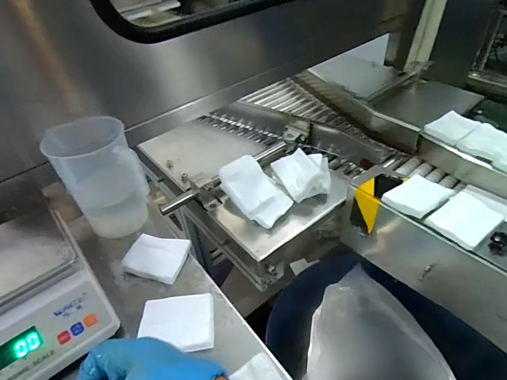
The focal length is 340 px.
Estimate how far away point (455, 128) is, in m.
0.684
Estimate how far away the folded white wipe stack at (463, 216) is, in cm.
50.3
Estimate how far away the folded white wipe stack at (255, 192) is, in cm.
59.6
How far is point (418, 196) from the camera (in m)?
0.537
